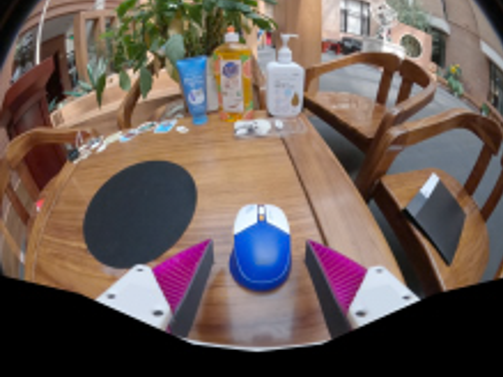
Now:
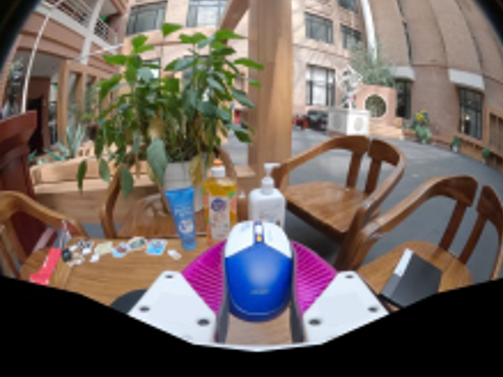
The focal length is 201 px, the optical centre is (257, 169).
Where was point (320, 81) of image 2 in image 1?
[355, 12]
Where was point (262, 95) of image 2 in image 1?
[290, 7]
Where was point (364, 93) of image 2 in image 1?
[399, 30]
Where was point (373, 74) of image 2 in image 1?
[409, 16]
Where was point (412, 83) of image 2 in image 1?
[447, 37]
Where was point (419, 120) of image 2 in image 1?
[452, 73]
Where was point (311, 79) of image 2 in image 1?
[345, 8]
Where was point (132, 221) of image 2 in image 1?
hidden
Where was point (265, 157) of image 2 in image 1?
hidden
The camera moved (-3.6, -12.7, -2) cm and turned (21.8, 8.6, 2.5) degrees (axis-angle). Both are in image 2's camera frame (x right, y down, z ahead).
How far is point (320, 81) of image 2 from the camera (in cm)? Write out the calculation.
Same point in image 1: (355, 12)
Lens distortion: too large to triangulate
Depth by eye ≈ 702.3 cm
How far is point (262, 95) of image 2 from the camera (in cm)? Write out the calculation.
Same point in image 1: (290, 7)
Lens distortion: too large to triangulate
Depth by eye ≈ 152.4 cm
